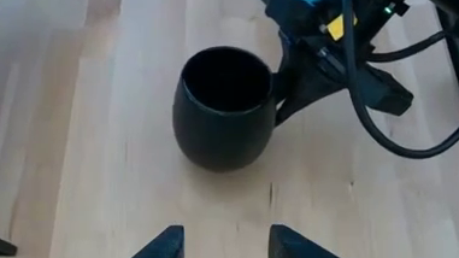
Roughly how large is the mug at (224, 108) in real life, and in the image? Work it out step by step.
True span ~ 11.9 cm
Opposite edges: (224, 47), (224, 171)
Span in the image = 171 - 47 = 124 px
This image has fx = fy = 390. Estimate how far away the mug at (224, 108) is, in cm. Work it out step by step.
Depth = focal length * true span / span in the image = 390 * 11.9 / 124 = 37.4 cm
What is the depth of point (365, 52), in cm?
31.2
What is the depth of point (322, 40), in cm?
31.9
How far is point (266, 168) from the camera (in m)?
0.439
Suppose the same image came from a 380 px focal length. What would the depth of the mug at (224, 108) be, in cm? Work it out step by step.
Depth = focal length * true span / span in the image = 380 * 11.9 / 124 = 36.5 cm
